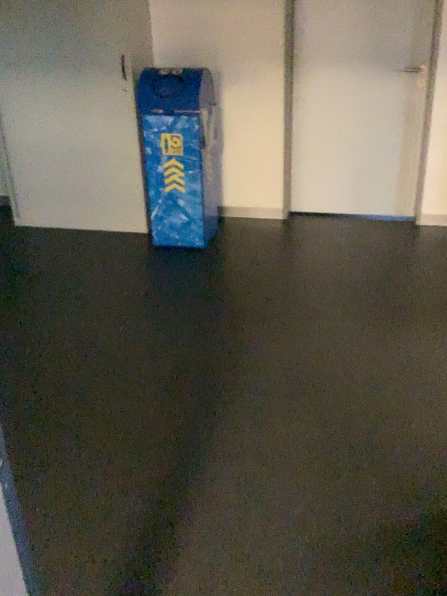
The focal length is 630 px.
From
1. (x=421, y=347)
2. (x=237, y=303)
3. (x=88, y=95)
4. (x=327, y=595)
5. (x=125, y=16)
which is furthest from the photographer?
(x=88, y=95)

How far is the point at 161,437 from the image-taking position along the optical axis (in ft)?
7.72

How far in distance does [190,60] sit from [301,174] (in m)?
1.10

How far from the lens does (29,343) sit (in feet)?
9.81

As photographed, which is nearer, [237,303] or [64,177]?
[237,303]

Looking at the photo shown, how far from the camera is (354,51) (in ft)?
13.1

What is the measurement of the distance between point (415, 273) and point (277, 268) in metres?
0.79

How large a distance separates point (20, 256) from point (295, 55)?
2.23 m

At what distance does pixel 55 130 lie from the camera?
413 centimetres

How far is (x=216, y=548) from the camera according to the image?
1881 mm

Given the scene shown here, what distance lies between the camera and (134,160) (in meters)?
4.11

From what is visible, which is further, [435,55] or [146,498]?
[435,55]

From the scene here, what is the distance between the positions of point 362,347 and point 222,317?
2.38 feet

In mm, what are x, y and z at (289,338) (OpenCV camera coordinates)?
(315, 190, 2976)

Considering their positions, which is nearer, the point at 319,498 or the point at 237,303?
the point at 319,498

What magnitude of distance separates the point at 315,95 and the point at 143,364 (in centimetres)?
238

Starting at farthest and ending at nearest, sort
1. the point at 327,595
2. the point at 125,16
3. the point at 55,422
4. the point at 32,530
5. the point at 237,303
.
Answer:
1. the point at 125,16
2. the point at 237,303
3. the point at 55,422
4. the point at 32,530
5. the point at 327,595

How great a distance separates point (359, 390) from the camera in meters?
2.58

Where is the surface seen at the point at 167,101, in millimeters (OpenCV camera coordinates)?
(-335, -1163, 3659)

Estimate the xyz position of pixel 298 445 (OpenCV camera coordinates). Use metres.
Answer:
(0.27, 0.54, 2.29)

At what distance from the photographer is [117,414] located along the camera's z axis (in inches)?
97.9

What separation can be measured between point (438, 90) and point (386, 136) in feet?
1.55

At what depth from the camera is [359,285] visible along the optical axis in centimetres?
345
